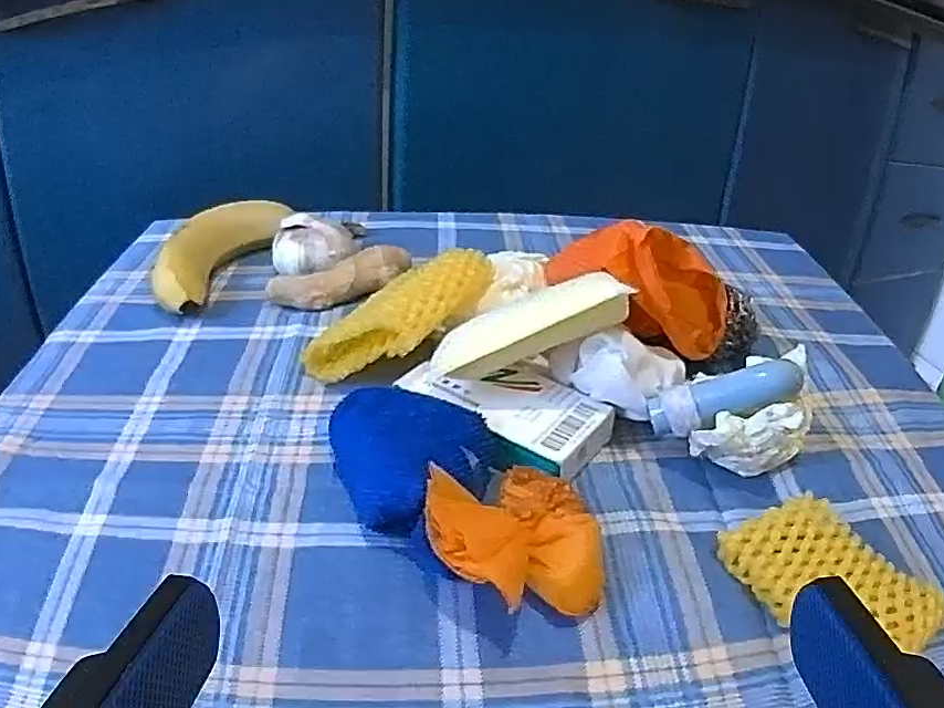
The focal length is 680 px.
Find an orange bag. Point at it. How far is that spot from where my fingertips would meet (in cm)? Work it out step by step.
Where the fingertips would meet: pixel (510, 562), depth ≈ 13.1 cm
Orange bag: pixel (682, 304), depth ≈ 31.9 cm
Forward = object depth - fingertip depth = 31.9 - 13.1 = 18.8 cm
Right of the fingertips ≈ 8.2 cm
Down from the fingertips ≈ -7.3 cm
Total distance = √(forward² + right² + down²) = √(18.8² + 8.2² + (-7.3)²) = 21.8 cm
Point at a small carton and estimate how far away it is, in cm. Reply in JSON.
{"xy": [554, 429], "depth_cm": 29.0}
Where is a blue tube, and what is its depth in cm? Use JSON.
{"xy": [682, 409], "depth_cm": 28.5}
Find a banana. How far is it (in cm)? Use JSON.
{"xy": [228, 229], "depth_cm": 43.3}
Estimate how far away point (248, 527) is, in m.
0.26
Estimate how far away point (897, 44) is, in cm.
85.3
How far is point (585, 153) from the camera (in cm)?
74.3
